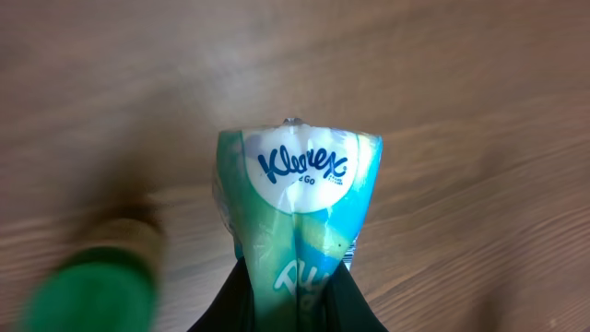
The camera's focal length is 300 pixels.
The distance from the camera to point x=350, y=22 comes out to 28.3 centimetres.
The z-distance from the camera to point x=421, y=21 is 30.7 centimetres.
Point x=212, y=252 sits 27.0 centimetres from the camera.
